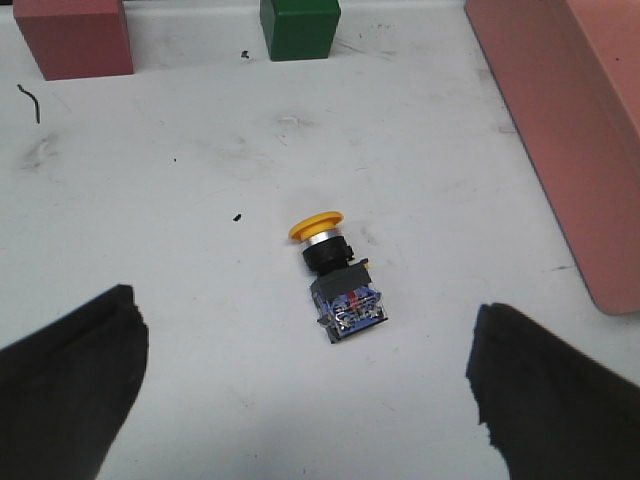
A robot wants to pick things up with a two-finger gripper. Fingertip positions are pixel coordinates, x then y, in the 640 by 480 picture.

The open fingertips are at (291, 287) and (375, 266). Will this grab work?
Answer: Yes

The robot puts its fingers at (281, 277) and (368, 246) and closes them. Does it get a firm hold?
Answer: Yes

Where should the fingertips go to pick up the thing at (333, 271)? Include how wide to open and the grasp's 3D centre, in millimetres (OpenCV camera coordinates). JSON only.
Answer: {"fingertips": [[292, 295], [375, 265]], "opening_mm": 59, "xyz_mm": [9, 40, 316]}

